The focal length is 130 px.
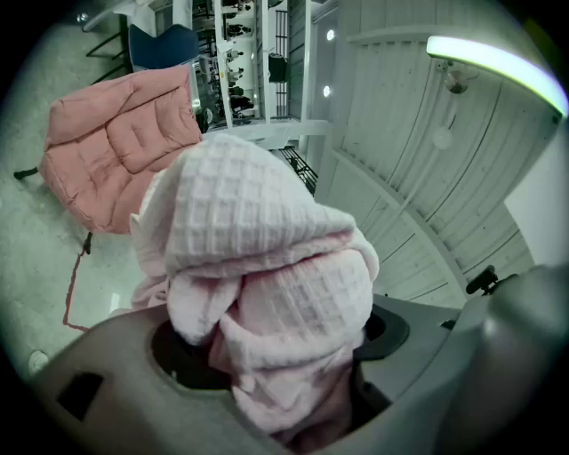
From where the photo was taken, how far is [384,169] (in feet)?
4.81

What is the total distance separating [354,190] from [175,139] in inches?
95.69

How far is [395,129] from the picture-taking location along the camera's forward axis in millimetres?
1108

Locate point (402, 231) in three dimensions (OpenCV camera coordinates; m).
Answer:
(1.507, 0.085, 1.397)

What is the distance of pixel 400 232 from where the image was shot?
1.43 metres

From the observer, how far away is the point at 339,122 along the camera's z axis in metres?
1.79

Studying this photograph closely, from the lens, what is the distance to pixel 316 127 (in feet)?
5.83

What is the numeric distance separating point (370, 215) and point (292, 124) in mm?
1722

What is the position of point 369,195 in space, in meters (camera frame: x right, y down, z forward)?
(1.300, -0.459, 1.837)

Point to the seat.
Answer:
(116, 143)

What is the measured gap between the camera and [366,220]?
2.02 m

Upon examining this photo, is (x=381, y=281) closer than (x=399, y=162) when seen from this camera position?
No

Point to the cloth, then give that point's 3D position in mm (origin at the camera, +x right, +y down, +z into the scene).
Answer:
(259, 266), at (-11, 17, 55)

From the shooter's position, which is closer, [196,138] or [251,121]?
[196,138]

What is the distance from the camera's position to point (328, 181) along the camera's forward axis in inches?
107.68

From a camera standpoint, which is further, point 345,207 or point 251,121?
point 345,207

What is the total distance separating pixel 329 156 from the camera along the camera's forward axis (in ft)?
7.45

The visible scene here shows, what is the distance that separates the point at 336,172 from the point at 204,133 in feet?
7.66

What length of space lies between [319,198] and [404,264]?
7.166 ft
